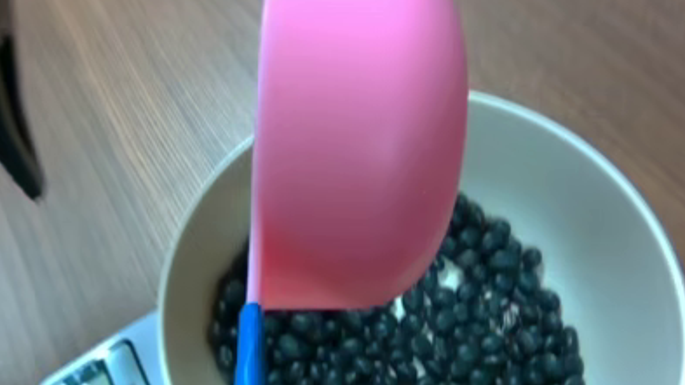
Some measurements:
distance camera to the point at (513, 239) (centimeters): 25
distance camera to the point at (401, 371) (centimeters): 23
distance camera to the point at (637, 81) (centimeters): 35
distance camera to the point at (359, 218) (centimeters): 10
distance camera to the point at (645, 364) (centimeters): 20
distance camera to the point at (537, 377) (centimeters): 22
